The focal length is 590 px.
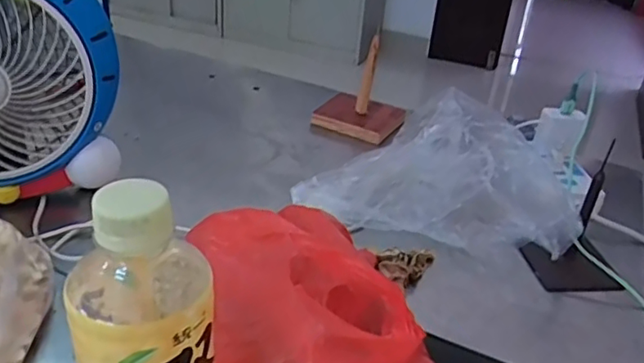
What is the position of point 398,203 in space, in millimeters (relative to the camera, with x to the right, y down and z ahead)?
(79, 22, 609)

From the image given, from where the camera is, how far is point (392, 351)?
336mm

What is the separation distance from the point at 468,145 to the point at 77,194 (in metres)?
0.43

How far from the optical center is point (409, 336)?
34.6cm

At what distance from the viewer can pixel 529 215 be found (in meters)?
0.59

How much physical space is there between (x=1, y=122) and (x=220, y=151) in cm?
25.5

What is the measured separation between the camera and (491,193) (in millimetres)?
597

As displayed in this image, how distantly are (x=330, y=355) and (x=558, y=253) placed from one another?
354mm

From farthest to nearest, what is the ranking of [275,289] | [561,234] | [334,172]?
[334,172], [561,234], [275,289]

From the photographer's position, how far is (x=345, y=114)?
82.5 centimetres

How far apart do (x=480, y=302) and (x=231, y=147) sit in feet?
1.22

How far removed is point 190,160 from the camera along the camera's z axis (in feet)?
2.37

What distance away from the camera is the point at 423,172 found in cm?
64.2

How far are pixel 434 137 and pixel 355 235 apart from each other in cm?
13.3

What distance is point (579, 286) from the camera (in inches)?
22.27

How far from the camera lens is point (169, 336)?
0.24 m

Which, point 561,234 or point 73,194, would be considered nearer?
point 561,234

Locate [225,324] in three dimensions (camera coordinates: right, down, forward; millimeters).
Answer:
(-55, 83, 340)

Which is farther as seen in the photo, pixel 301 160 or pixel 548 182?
pixel 301 160

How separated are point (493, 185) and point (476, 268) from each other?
0.09m

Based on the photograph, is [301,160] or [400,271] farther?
[301,160]

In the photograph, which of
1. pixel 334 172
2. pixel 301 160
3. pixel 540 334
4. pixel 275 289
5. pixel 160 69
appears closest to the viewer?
pixel 275 289

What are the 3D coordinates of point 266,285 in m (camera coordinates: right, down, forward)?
(-0.033, 0.061, 0.346)
